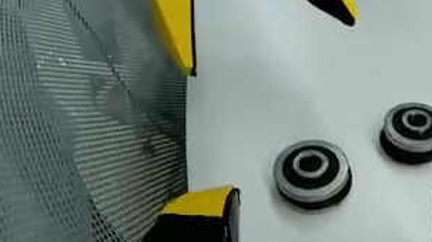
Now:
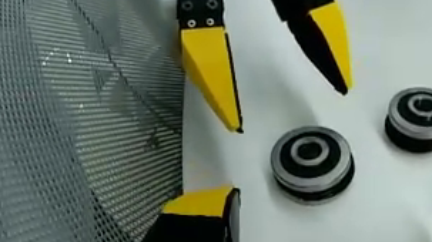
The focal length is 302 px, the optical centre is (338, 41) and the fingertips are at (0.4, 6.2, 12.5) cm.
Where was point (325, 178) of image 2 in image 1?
[324, 190]
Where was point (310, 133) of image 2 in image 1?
[310, 146]
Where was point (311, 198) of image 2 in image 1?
[312, 208]
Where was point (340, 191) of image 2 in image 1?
[338, 201]
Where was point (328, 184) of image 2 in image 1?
[328, 194]
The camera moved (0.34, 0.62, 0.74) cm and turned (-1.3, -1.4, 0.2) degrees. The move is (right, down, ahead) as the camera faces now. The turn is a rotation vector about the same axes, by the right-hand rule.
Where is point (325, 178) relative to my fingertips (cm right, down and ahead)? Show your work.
In image 1: (324, 190)
Lens distortion: too large to triangulate
Estimated depth: about 13.2 cm
Right of the camera: about -0.6 cm
Down from the camera: about 6.5 cm
From the fingertips = (right, down, depth) - fingertips = (-0.6, 6.5, 13.2) - (0.4, 6.2, 12.5) = (-1.0, 0.3, 0.7) cm
Between the fingers? maybe
